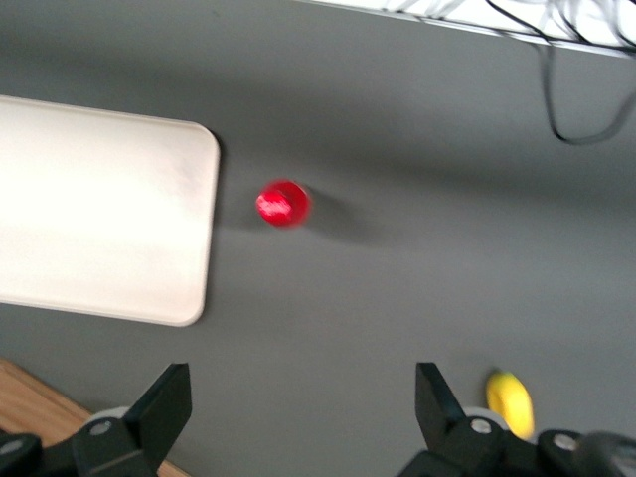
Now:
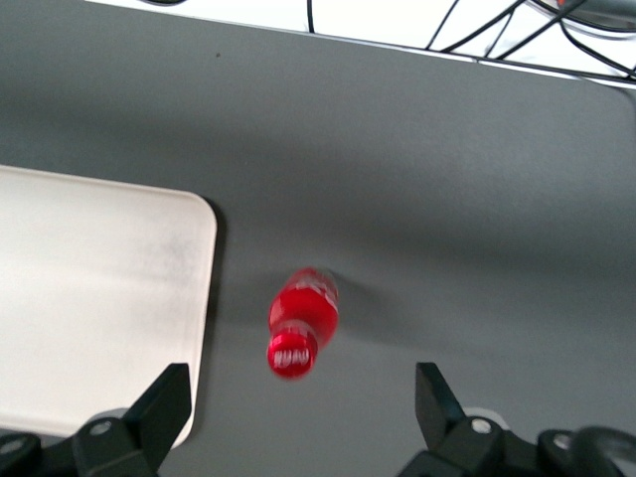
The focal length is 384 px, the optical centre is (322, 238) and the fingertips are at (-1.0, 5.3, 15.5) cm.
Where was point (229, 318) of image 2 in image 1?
[229, 224]
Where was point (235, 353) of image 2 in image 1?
[234, 249]
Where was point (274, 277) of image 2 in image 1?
[265, 191]
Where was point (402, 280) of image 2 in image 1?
[364, 194]
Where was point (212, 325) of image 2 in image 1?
[215, 229]
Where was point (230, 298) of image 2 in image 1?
[230, 208]
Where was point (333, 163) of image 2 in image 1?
[309, 100]
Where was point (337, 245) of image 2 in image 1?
[313, 166]
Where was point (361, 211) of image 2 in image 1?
[331, 138]
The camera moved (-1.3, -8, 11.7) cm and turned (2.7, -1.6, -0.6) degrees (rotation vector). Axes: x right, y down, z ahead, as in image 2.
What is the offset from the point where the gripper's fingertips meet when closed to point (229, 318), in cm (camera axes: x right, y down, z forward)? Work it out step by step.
In image 1: (229, 224)
Lens distortion: small
With the camera's turn undone = (229, 224) rotated by (-2.7, 1.6, 0.6) degrees = (240, 241)
Disparity in y = 241 - 318 = -77 px
Pixels from centre = 241 - 238 = 3 px
Depth = (focal length · move down - pixels from centre · move ahead) / disparity = (384 · (-8) - 3 · 11.7) / (-77) = (-3072 - 35.1) / (-77) = -3107.1 / (-77) = 40.4 cm
Right of the camera = (x - centre x) · depth / focal length = (229 - 322) · 40.4 / 384 = -9.8 cm
Down from the camera = (y - centre y) · depth / focal length = (318 - 238) · 40.4 / 384 = 8.4 cm
Offset = (right, down, depth) - fingertips = (-9.8, 8.4, 40.4) - (-1.0, 5.3, 15.5) = (-8.8, 3.1, 24.9) cm
Between the fingers? no
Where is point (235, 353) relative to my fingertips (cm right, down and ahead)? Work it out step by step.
In image 1: (234, 249)
Lens distortion: small
With the camera's turn undone = (234, 249) rotated by (-2.7, 1.6, 0.6) degrees = (245, 266)
Disparity in y = 266 - 353 = -87 px
Pixels from centre = 266 - 238 = 28 px
Depth = (focal length · move down - pixels from centre · move ahead) / disparity = (384 · (-8) - 28 · 11.7) / (-87) = (-3072 - 327.6) / (-87) = -3399.6 / (-87) = 39.1 cm
Right of the camera = (x - centre x) · depth / focal length = (235 - 322) · 39.1 / 384 = -8.9 cm
Down from the camera = (y - centre y) · depth / focal length = (353 - 238) · 39.1 / 384 = 11.7 cm
Offset = (right, down, depth) - fingertips = (-8.9, 11.7, 39.1) - (-1.0, 5.3, 15.5) = (-7.9, 6.4, 23.6) cm
Between the fingers? no
